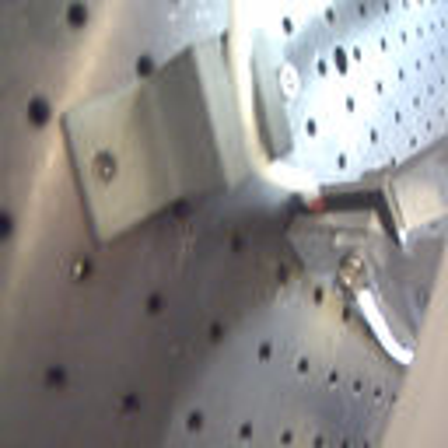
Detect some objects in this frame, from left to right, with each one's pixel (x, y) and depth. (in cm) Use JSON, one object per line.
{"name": "metal screw", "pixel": [106, 166], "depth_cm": 10.4}
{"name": "gray metal bracket", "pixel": [138, 148], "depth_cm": 10.2}
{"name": "metal screw", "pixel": [288, 82], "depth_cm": 13.5}

